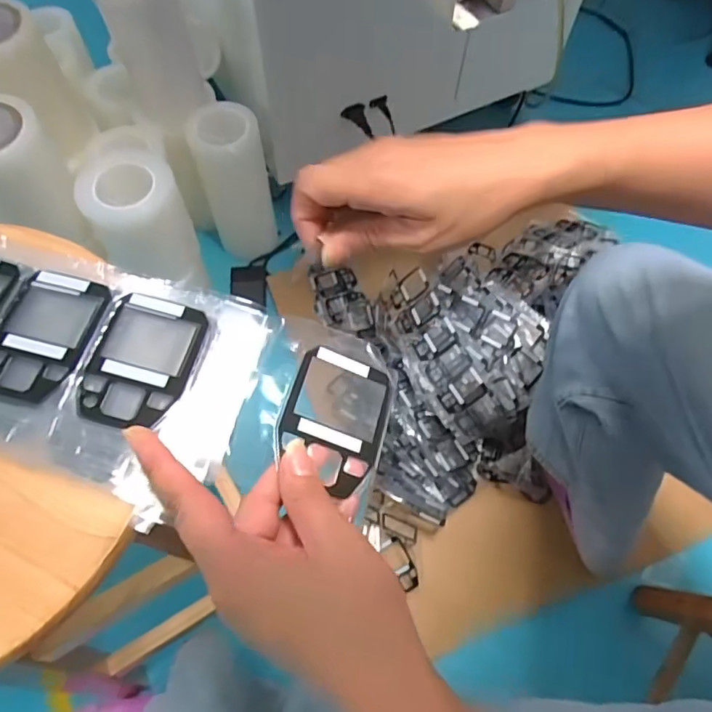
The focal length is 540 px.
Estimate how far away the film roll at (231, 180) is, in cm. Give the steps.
Edge pixels: (212, 102), (263, 254)
True span ≈ 28.9 cm
Apparent span = √((263 - 212)² + (254 - 102)²) = 160 px
Distance = focal length × true span / apparent span = 540 × 28.9 / 160 = 97.5 cm
